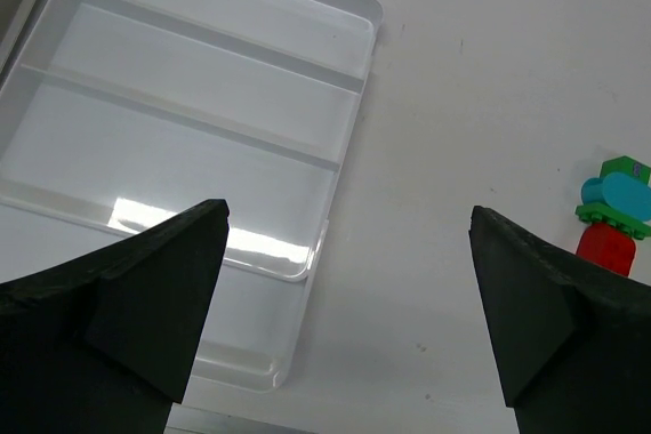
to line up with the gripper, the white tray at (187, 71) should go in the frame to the right.
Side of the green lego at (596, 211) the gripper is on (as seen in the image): left
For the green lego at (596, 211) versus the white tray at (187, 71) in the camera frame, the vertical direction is down.
